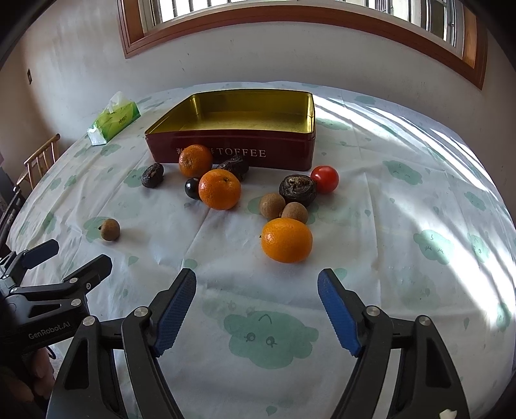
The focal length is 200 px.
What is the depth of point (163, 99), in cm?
50.8
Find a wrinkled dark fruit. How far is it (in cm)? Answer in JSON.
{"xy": [297, 190], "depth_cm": 18.2}
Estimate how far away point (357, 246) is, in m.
0.164
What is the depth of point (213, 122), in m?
0.333
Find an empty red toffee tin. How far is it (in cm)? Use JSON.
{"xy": [284, 151], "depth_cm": 21.3}
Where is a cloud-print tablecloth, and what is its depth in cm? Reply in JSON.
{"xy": [419, 199], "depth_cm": 19.3}
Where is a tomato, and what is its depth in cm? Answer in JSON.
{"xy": [324, 179], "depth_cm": 19.1}
